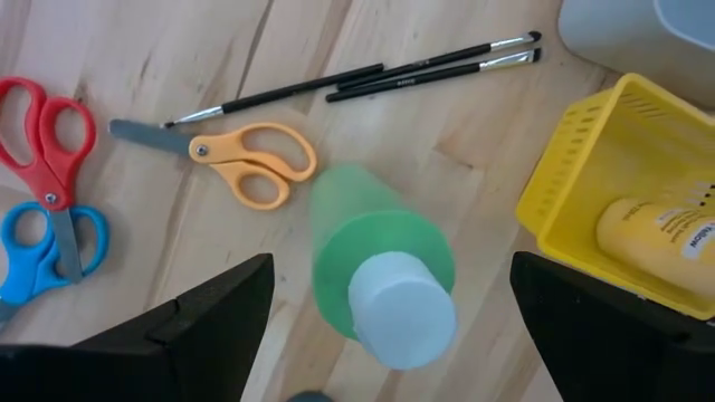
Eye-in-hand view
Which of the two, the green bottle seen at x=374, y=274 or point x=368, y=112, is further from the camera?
point x=368, y=112
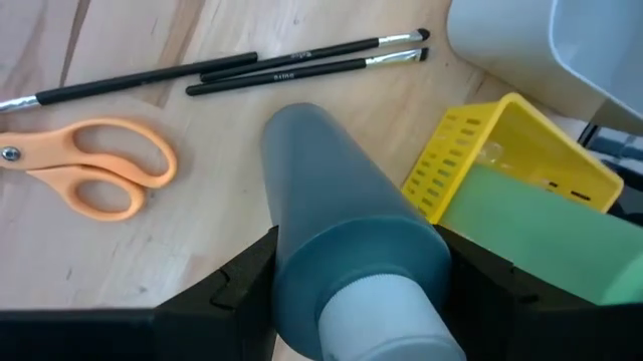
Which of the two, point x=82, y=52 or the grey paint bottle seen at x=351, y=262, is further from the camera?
point x=82, y=52
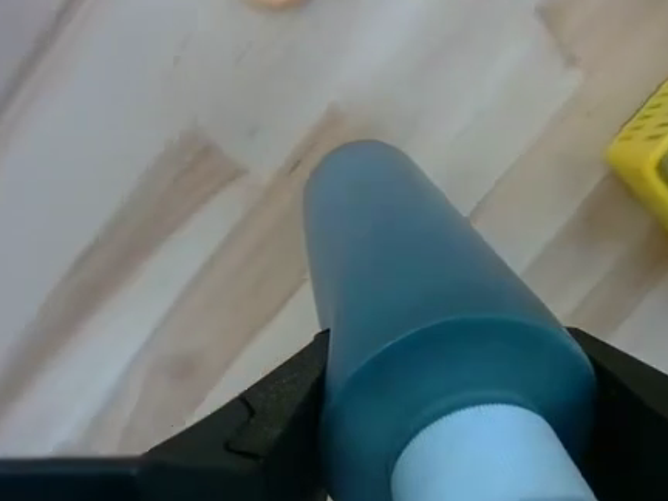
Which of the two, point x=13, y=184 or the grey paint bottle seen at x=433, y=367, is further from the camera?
point x=13, y=184
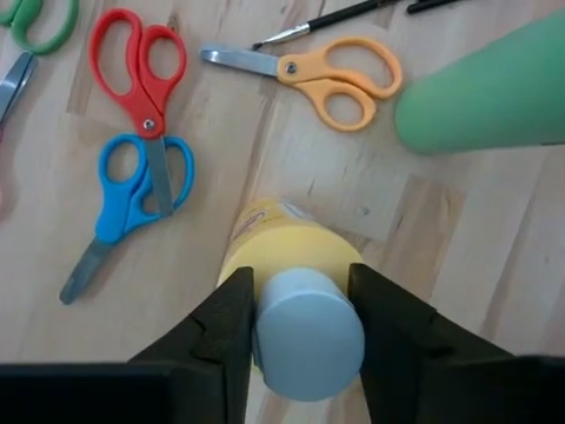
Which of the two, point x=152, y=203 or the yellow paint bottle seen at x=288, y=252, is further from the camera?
point x=152, y=203
